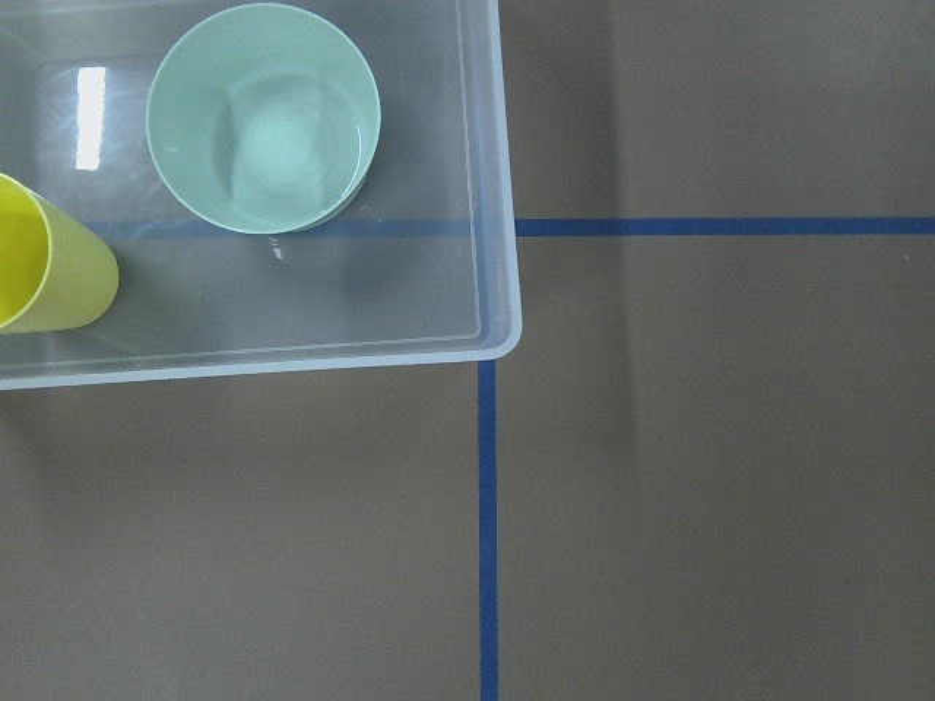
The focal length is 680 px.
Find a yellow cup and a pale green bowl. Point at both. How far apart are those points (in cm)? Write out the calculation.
Yellow cup: pixel (60, 273), depth: about 32.3 cm
Pale green bowl: pixel (265, 105), depth: about 39.5 cm
Offset across the image: about 13.1 cm
Depth offset = 39.5 - 32.3 = 7.2 cm
Total distance = sqrt(offset across the image^2 + depth offset^2) = sqrt(13.1^2 + 7.2^2) = 14.9 cm
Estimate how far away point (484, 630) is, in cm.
38.2
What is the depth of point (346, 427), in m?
0.387
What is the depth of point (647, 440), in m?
0.387
